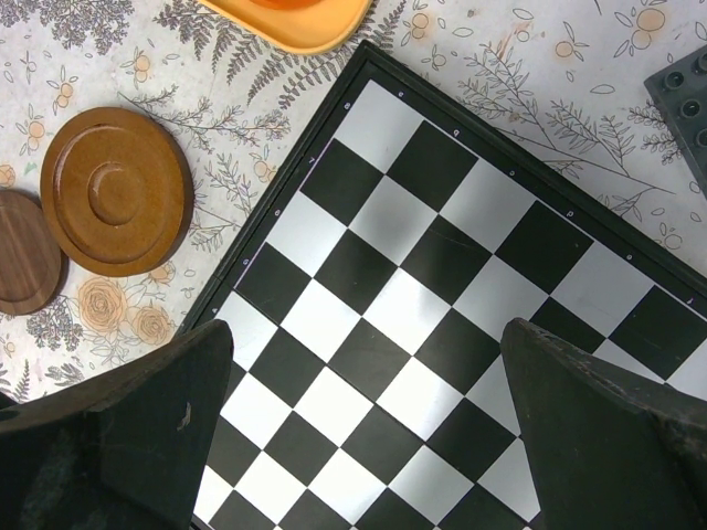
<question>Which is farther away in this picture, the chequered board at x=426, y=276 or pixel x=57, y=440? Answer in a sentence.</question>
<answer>Comparing how far the chequered board at x=426, y=276 and pixel x=57, y=440 are from the camera, the farther is the chequered board at x=426, y=276.</answer>
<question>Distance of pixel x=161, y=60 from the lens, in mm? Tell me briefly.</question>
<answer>In this image, the depth of pixel x=161, y=60 is roughly 306mm.</answer>
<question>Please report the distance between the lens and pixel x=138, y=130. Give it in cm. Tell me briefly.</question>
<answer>The estimated depth of pixel x=138, y=130 from the camera is 30cm.</answer>
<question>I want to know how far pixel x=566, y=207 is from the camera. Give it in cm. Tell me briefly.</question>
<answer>From the viewpoint of this photo, pixel x=566, y=207 is 24cm away.</answer>
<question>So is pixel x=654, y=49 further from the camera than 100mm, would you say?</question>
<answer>yes</answer>
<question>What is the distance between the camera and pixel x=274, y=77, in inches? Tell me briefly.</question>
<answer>Looking through the camera, pixel x=274, y=77 is about 11in away.</answer>
